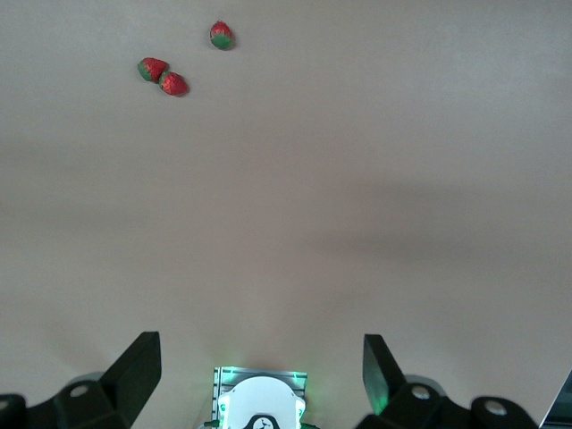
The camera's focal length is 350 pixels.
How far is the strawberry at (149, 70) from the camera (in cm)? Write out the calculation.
Physical size: about 3.3 cm
Edges: (145, 80), (156, 59)
Apparent size = sqrt((156 - 145)^2 + (80 - 59)^2) = 24 px
Distance = focal length * physical size / apparent size = 350 * 3.3 / 24 = 48.1 cm
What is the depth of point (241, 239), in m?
0.62
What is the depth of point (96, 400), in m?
0.10
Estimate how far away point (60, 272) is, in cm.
62.9
